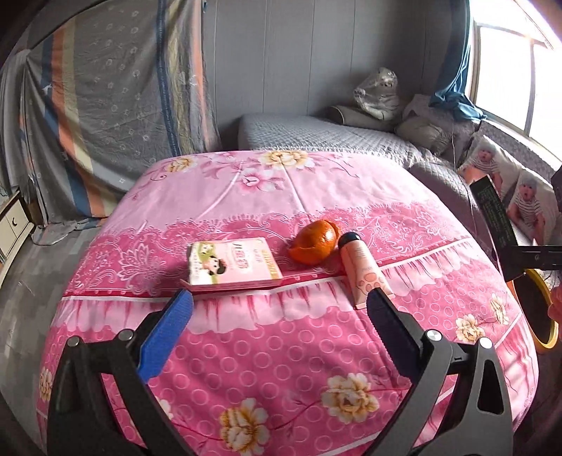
how far away is the spot at pixel (428, 78) from the spot at pixel (157, 308)
Report lengths in centimeters.
Answer: 279.6 cm
I need to know which of the spot at pixel (428, 78) and the spot at pixel (233, 293) is farther from the camera.
Answer: The spot at pixel (428, 78)
What's the distance from my viewpoint to the spot at pixel (268, 397) (centimeters)?
Answer: 13.4 cm
Can you tell how far the spot at pixel (157, 308) is from the camera (centimeters)?
Answer: 19.4 cm
What's the camera depth reading for the spot at pixel (338, 49) (centimeters)?
Answer: 136.7 cm
the depth at the spot at pixel (227, 245) (centimeters)?
Answer: 22.9 cm
i need the depth for the spot at pixel (286, 233)
Report lengths in centimeters.
Answer: 29.8 cm
